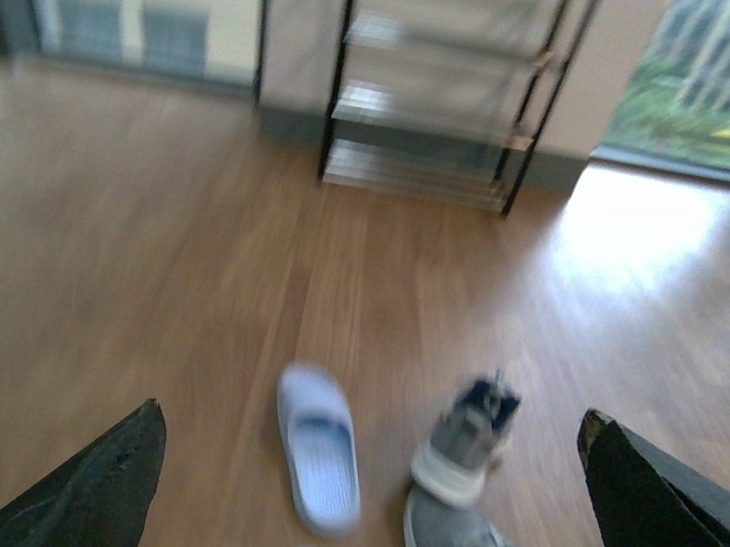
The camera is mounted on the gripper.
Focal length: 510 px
The grey sneaker near (x=470, y=436) width?
A: 15.2 centimetres
B: 54.6 centimetres
C: 8.0 centimetres
D: 28.8 centimetres
C
If I'm looking through this camera, how far away is the grey sneaker near (x=470, y=436)?
A: 58.7 centimetres
B: 111.9 centimetres
A
How far does the grey sneaker near (x=470, y=436) extend at its longest?
A: 7.6 centimetres
B: 1.8 centimetres
C: 15.4 centimetres
D: 3.7 centimetres
C
